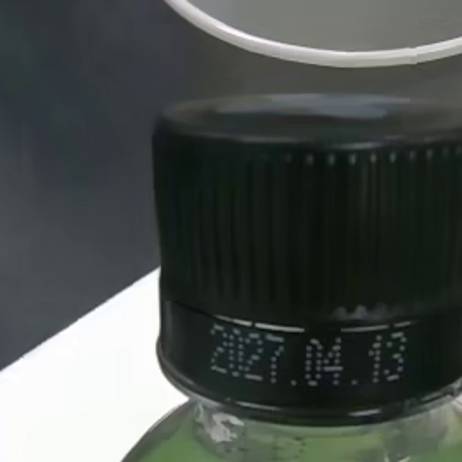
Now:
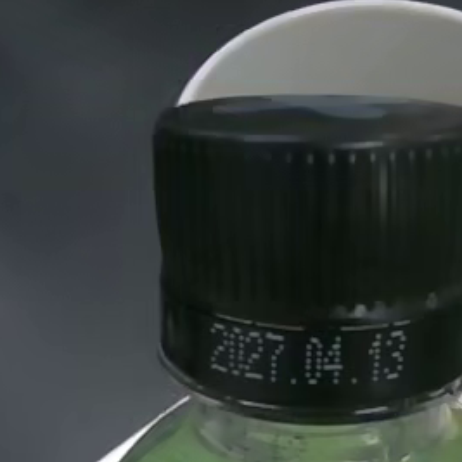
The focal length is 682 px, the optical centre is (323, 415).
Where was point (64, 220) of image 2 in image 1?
[99, 146]
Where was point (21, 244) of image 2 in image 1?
[56, 169]
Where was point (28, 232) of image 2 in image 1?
[64, 157]
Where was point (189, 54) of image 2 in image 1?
out of view
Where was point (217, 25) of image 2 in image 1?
out of view
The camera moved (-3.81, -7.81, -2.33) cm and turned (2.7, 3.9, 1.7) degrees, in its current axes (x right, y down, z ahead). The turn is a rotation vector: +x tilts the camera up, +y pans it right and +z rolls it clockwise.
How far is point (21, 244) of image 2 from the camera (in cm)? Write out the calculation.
Match in image 1: (56, 169)
Lens distortion: small
Without the rotation = (56, 169) rotated by (-2.7, -3.9, -1.7) degrees = (-1, 207)
Shift in y = 207 − 244 = -37 px
Pixels from centre = 207 − 415 = -208 px
Depth = (focal length × move down − pixels from centre × move ahead) ÷ shift = (682 × (-7.81) − (-208) × (-2.33)) ÷ (-37) = (-5326.42 − 484.64) ÷ (-37) = -5811.06 ÷ (-37) = 157.1 cm
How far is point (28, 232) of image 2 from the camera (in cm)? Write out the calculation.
Match in image 1: (64, 157)
Lens distortion: small
Without the rotation = (64, 157) rotated by (-2.7, -3.9, -1.7) degrees = (7, 195)
Shift in y = 195 − 232 = -37 px
Pixels from centre = 195 − 415 = -220 px
Depth = (focal length × move down − pixels from centre × move ahead) ÷ shift = (682 × (-7.81) − (-220) × (-2.33)) ÷ (-37) = (-5326.42 − 512.6) ÷ (-37) = -5839.02 ÷ (-37) = 157.8 cm
